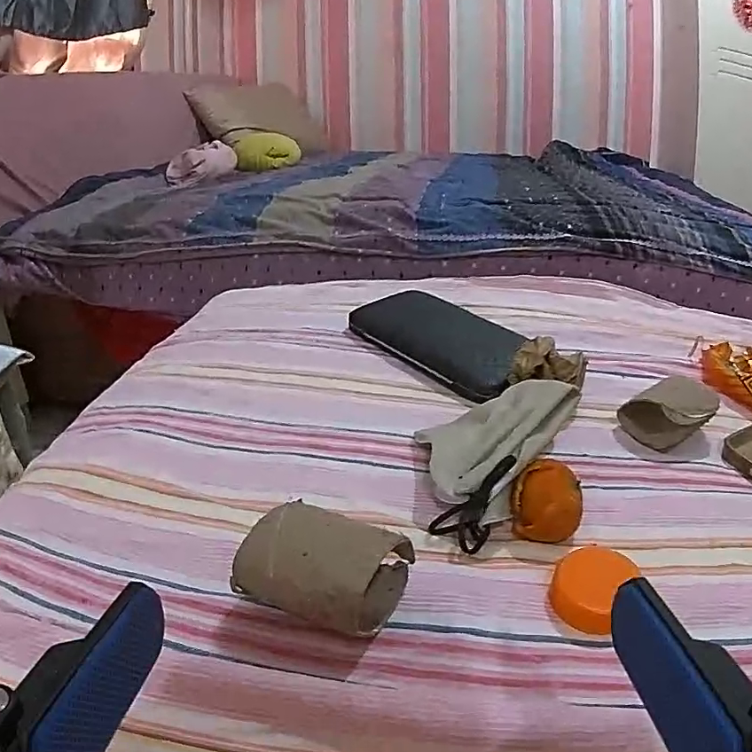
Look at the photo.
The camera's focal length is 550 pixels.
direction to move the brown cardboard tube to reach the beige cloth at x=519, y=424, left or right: right
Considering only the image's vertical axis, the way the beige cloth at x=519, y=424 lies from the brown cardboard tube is up.
